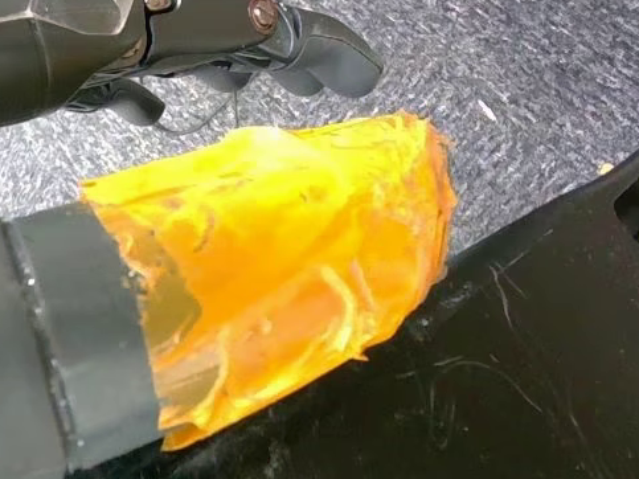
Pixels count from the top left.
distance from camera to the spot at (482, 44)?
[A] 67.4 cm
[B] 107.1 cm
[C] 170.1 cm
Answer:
A
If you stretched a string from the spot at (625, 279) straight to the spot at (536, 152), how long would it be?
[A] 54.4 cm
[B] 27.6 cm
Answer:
A
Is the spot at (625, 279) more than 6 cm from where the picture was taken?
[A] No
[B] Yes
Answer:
B
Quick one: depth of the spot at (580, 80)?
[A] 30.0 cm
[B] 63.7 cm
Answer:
B
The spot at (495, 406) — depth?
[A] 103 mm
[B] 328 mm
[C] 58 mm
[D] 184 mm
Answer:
A
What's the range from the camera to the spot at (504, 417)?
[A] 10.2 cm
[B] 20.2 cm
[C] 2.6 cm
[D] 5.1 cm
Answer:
A
